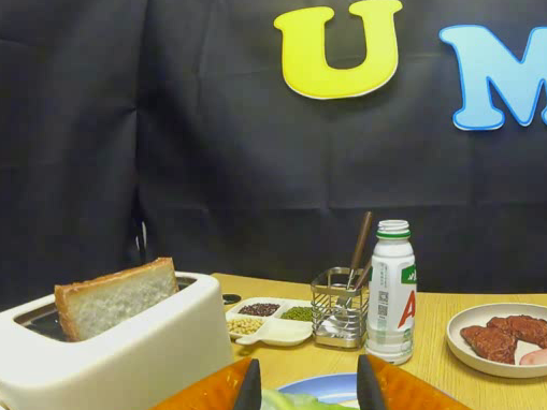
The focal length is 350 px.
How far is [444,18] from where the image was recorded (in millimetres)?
640

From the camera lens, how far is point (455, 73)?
644 millimetres

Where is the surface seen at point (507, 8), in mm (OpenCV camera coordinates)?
(529, -556, 563)

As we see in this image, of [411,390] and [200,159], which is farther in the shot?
[200,159]

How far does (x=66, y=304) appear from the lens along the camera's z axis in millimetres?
183

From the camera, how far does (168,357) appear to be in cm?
20.8

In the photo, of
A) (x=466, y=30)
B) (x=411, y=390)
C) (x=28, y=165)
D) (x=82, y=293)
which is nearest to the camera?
(x=411, y=390)

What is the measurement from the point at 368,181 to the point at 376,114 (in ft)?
0.56

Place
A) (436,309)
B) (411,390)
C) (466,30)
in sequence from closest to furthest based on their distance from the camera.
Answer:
(411,390) → (436,309) → (466,30)

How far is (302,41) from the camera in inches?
30.60

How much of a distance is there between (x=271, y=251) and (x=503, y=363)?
0.59 m

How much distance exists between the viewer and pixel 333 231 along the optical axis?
756 mm

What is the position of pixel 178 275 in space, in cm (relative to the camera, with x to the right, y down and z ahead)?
(-8.8, 7.3, 31.1)

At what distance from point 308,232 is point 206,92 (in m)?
0.49

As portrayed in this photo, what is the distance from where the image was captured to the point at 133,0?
904mm

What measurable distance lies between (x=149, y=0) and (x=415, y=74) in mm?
922

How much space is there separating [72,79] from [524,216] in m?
1.17

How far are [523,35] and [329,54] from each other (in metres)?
0.47

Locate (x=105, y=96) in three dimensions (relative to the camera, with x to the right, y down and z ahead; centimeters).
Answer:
(-48.9, -36.1, 88.8)

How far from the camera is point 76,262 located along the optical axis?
2.715 ft

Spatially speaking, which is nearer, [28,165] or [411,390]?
[411,390]

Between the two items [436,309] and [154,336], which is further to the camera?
[436,309]

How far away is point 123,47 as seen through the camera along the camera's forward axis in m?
0.91
